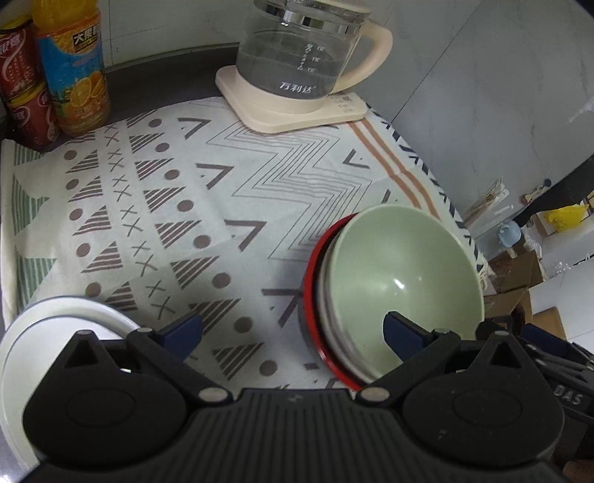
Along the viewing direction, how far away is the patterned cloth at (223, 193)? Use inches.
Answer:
11.4 inches
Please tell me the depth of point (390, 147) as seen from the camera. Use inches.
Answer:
16.5 inches
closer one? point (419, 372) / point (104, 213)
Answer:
point (419, 372)
